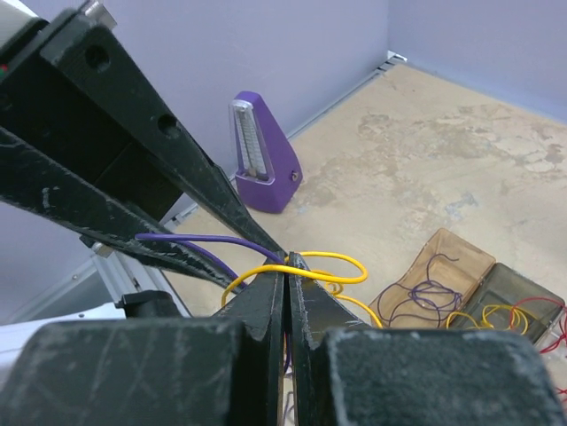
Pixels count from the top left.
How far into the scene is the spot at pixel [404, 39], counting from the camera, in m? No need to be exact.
About 0.82 m
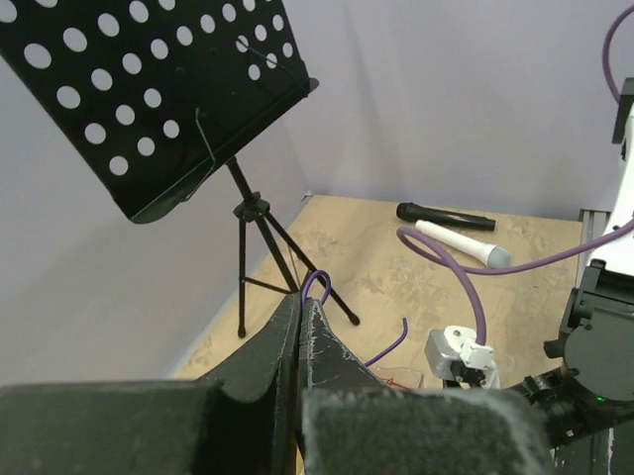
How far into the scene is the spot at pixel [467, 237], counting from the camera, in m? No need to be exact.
About 0.89 m
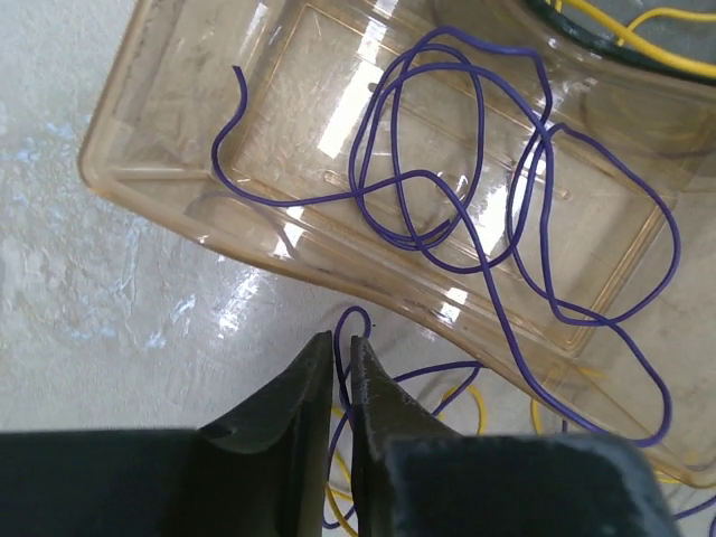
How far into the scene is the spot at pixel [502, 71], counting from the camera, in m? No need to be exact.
About 0.14 m
